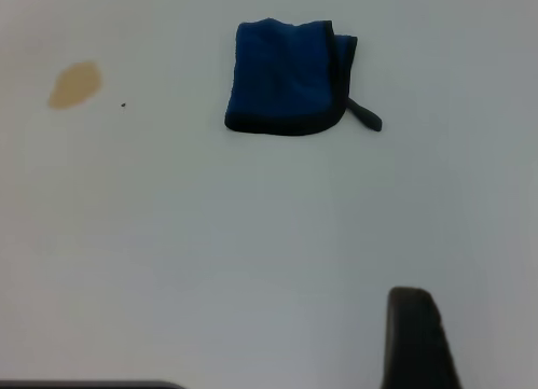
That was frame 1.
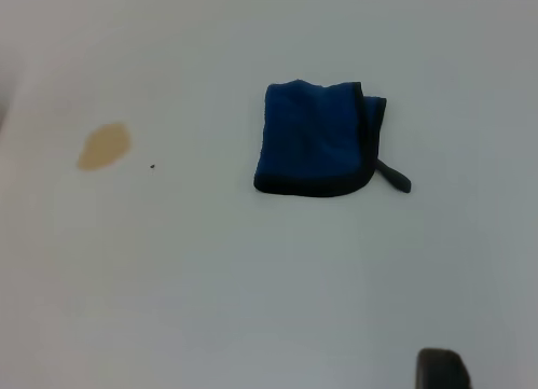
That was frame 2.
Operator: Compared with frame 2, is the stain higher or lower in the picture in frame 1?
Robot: higher
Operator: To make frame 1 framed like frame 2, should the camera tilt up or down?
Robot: up
